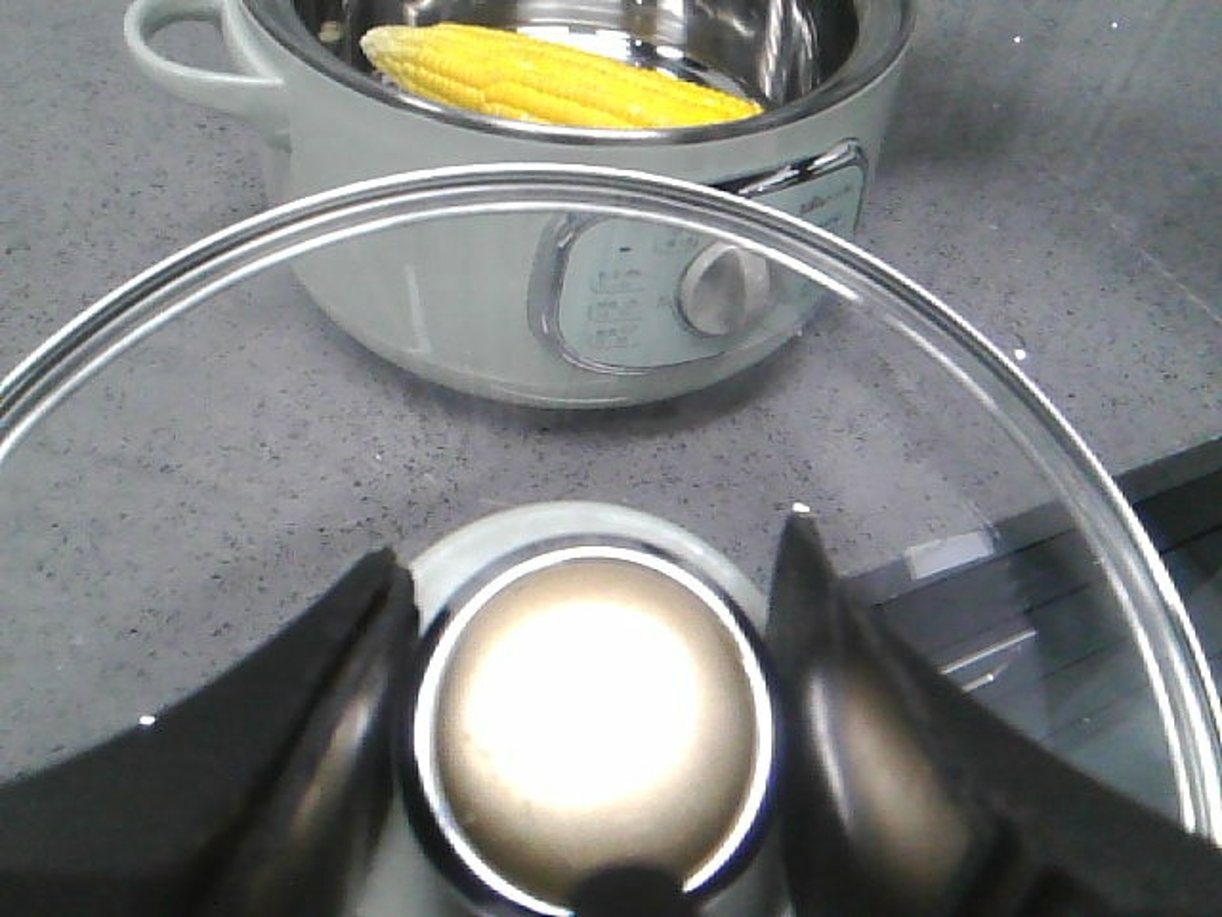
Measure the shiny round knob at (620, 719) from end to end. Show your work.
Actual size ~ 3.8 cm
Opposite edges: (415, 753), (765, 696)
Size in the image = sqrt((765 - 415)**2 + (753 - 696)**2) = 355 px
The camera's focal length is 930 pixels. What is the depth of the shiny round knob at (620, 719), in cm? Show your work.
Distance = focal length * actual size / size in the image = 930 * 3.8 / 355 = 10.0 cm
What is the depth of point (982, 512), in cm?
35.6
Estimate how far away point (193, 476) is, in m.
0.34
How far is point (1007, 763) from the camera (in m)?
0.08
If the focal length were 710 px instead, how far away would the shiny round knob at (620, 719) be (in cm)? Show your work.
Distance = focal length * actual size / size in the image = 710 * 3.8 / 355 = 7.6 cm
